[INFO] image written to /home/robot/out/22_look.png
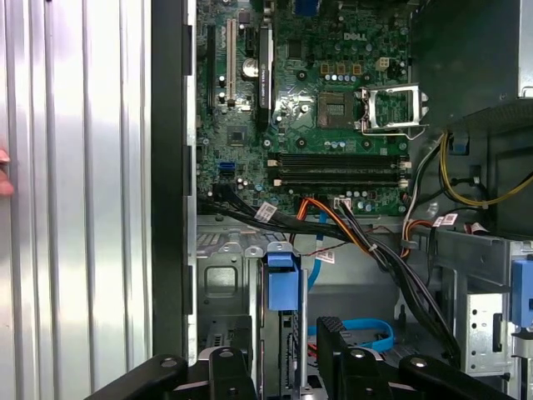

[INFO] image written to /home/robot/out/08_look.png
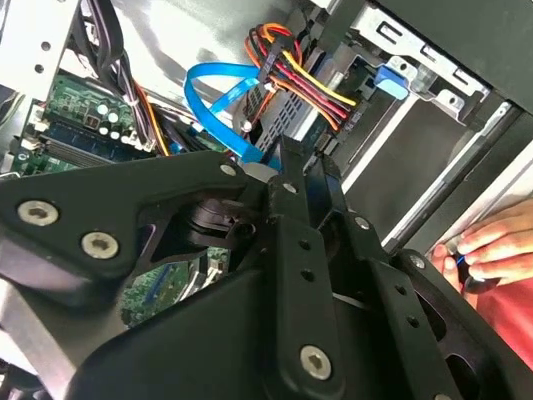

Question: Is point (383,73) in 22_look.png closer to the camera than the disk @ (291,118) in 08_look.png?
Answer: no

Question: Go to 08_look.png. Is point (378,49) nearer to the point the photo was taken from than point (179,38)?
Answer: yes

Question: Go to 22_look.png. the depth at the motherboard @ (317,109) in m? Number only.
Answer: 0.371

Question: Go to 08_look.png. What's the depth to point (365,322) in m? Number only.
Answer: 0.091

